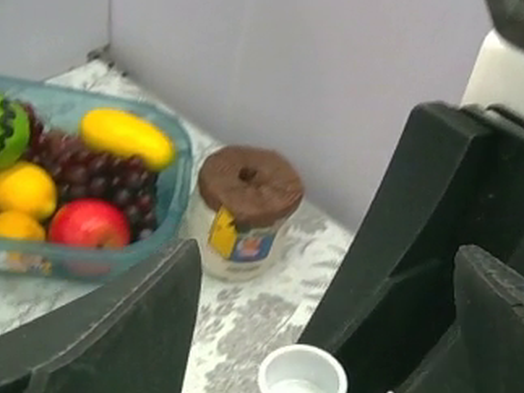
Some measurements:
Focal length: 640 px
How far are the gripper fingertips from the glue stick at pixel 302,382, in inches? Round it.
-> 1 in
